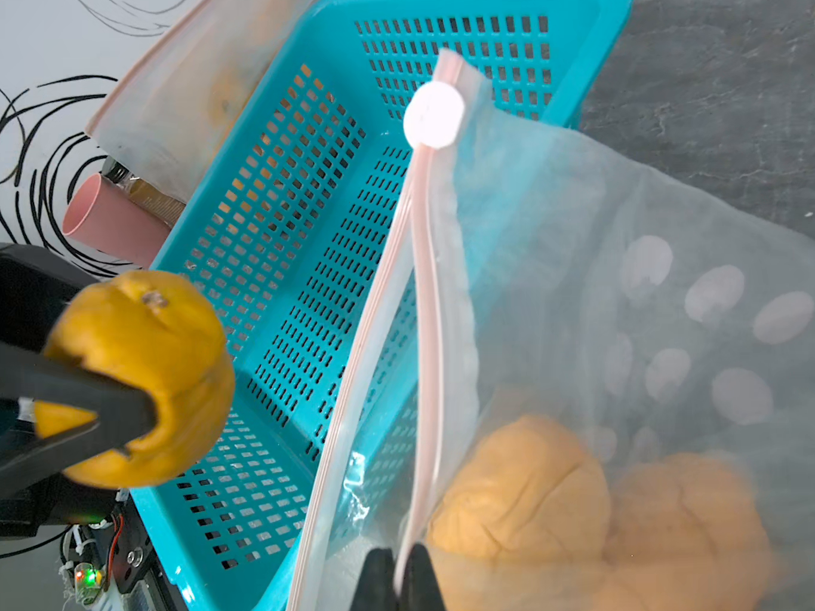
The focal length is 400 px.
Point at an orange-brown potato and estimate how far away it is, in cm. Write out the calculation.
Pixel: (145, 380)
Opposite edges: (124, 274), (159, 484)
Size in pixels = √((159 − 124)² + (484 − 274)²) = 213 px
Physical size ≈ 6.9 cm
Depth = focal length × physical size ÷ size in pixels = 400 × 6.9 ÷ 213 = 13.0 cm
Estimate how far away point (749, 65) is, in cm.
24.1
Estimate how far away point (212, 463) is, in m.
0.279
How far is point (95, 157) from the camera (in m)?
0.549
